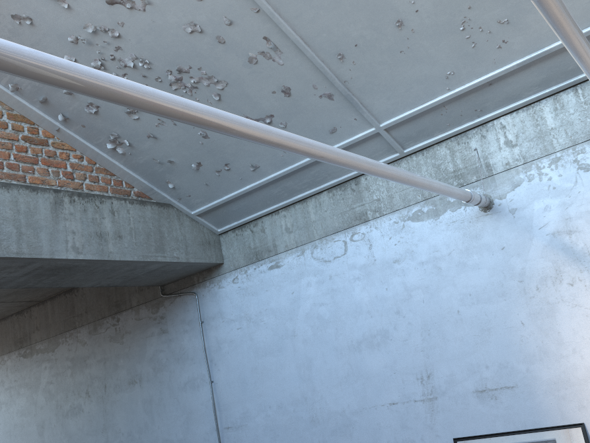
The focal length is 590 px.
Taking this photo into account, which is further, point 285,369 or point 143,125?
point 285,369

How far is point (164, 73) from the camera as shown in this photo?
4.98 meters

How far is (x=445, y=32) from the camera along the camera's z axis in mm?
4398

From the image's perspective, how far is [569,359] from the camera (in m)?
4.57

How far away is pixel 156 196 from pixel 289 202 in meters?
1.45

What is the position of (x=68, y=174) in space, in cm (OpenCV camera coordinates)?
(-219, -46, 573)

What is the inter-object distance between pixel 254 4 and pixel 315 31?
1.67 ft

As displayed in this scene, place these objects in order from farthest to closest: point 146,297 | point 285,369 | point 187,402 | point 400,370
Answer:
point 146,297
point 187,402
point 285,369
point 400,370

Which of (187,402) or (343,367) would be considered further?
(187,402)

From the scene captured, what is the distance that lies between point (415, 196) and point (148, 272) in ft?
10.1

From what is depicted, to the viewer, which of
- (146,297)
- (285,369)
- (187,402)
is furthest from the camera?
(146,297)

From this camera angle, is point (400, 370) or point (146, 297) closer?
point (400, 370)

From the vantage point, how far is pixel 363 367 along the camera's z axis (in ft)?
18.6

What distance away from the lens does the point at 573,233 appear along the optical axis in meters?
4.61

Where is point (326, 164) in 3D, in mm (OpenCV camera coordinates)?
(308, -560, 5797)

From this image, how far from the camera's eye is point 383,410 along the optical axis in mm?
5509

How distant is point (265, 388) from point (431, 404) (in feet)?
6.34

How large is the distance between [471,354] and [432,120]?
6.82ft

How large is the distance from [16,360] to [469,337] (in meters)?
7.51

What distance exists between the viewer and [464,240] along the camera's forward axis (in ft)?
16.9

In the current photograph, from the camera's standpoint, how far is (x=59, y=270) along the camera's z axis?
5657mm

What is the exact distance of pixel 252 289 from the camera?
6614 mm

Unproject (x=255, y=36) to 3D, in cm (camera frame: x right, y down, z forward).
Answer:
(-31, -145, 459)
